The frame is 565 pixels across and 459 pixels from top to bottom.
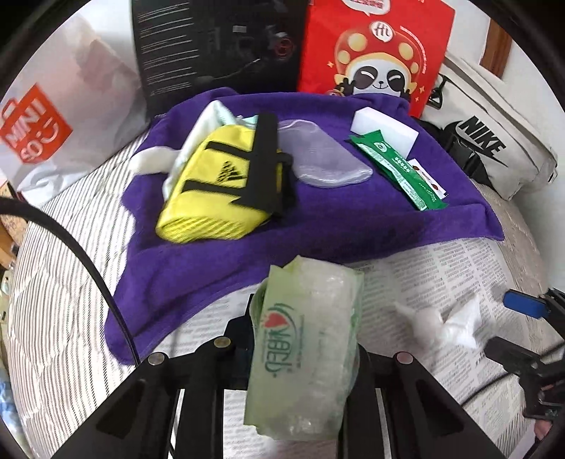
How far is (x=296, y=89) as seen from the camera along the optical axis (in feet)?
0.785

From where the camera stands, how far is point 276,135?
16.2 centimetres

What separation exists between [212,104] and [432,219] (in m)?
0.213

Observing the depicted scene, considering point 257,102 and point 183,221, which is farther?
point 257,102

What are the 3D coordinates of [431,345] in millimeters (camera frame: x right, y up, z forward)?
(112, -74, 118)

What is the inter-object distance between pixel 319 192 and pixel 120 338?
7.27 inches

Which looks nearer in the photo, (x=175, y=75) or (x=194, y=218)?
(x=194, y=218)

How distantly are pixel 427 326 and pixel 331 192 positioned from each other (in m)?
0.131

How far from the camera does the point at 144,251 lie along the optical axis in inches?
4.04

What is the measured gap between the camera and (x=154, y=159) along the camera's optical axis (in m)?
0.129

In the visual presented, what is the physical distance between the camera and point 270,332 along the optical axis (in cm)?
6.4

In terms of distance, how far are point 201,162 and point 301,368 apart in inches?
5.22

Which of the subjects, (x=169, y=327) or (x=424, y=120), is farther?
(x=424, y=120)

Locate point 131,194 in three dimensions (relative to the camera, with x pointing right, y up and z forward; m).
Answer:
(-0.119, 0.041, 0.142)

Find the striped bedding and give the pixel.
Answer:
(60, 300)

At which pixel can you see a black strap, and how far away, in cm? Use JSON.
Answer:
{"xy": [263, 166], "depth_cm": 13.7}

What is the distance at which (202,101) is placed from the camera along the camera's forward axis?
19.7 cm

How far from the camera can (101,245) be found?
144 mm

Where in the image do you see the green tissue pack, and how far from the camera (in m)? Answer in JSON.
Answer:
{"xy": [304, 350], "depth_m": 0.061}

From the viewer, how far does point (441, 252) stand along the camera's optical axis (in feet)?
0.530
